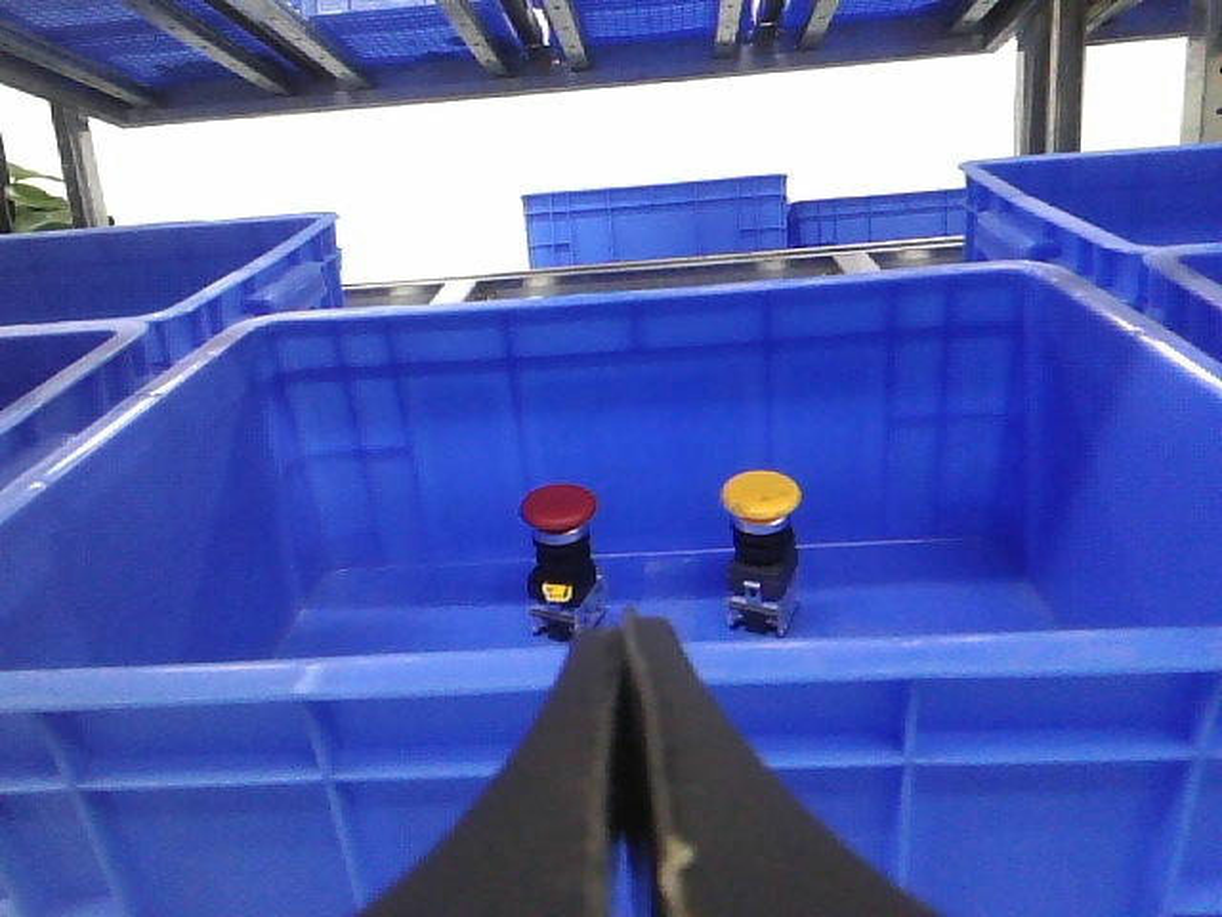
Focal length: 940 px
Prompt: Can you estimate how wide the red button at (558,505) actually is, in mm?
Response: Around 38 mm.

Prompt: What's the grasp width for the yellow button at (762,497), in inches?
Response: Around 1.5 in.

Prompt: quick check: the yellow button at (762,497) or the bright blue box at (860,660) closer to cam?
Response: The bright blue box.

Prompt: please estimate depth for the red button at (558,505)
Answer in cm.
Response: Around 47.3 cm.

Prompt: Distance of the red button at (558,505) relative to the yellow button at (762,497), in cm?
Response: Around 10.1 cm.

